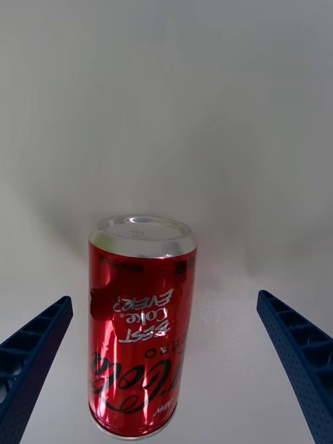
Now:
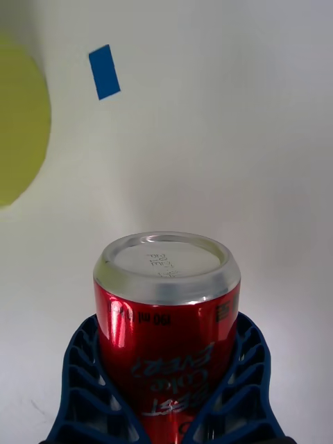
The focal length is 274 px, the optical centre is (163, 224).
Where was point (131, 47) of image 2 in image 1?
out of view
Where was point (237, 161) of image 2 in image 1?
[111, 108]
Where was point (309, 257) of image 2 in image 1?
[220, 203]
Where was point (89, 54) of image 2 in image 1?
out of view
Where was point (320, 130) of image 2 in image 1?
[196, 43]
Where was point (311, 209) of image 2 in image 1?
[210, 147]
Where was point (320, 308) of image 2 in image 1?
[245, 257]
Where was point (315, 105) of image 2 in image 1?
[183, 9]
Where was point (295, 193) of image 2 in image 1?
[187, 132]
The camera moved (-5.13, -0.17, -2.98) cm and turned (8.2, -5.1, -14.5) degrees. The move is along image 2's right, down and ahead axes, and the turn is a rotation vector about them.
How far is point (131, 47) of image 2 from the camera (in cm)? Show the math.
Match in image 1: out of view, so can't triangulate
Estimated depth ≈ 20.5 cm
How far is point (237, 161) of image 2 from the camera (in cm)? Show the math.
Match in image 1: (111, 108)
Lens distortion: small
Corrected for the turn = (111, 108) rotated by (-8.2, 5.1, 14.5) degrees = (162, 147)
Shift in x = 162 - 237 = -75 px
Pixels from centre = 162 - 163 = -1 px
Depth = (focal length · move right - pixels from centre · move ahead) / shift = (274 · (-5.13) - (-1) · (-2.98)) / (-75) = (-1405.62 - 2.98) / (-75) = -1408.6 / (-75) = 18.8 cm
